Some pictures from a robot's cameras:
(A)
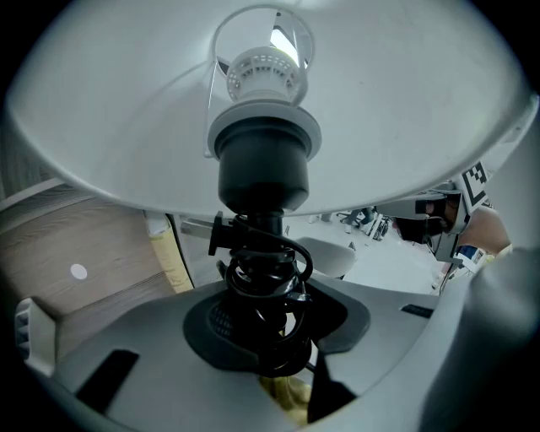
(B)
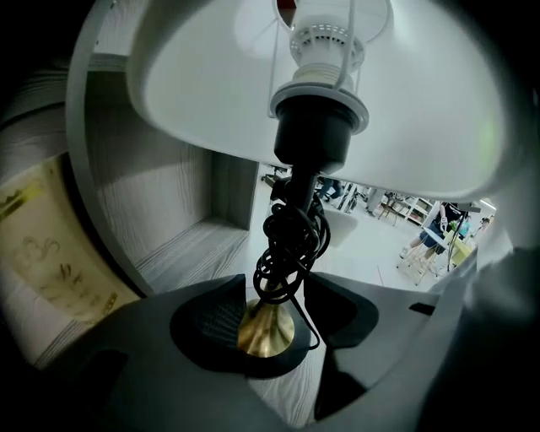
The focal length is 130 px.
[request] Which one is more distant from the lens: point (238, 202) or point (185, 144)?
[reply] point (238, 202)
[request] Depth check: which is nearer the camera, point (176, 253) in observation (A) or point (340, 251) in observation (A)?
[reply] point (176, 253) in observation (A)
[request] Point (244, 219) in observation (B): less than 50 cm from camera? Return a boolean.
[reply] true
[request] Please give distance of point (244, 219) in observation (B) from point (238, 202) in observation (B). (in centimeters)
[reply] approximately 4.7 cm
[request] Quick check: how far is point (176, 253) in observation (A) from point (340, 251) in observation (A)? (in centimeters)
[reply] approximately 67.3 cm
